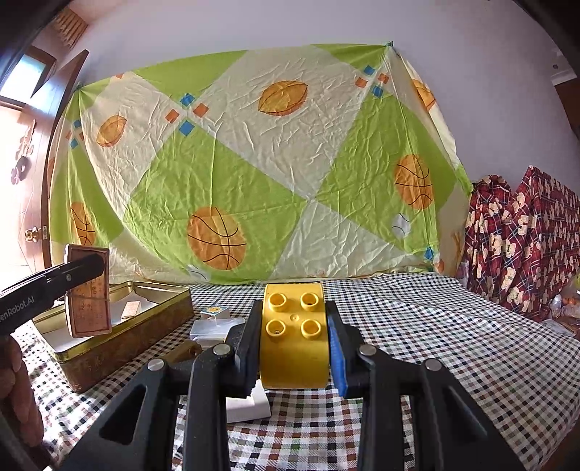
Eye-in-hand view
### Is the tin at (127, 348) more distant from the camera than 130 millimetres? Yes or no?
yes

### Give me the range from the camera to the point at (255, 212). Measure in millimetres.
The point at (255, 212) sits about 529 millimetres away.

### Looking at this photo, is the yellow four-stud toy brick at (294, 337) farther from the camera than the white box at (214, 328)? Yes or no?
no

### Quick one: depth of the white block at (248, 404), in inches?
Close to 5.8 inches.

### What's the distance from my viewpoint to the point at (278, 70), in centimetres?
That's 49.1 centimetres.

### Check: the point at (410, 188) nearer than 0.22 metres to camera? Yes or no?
no

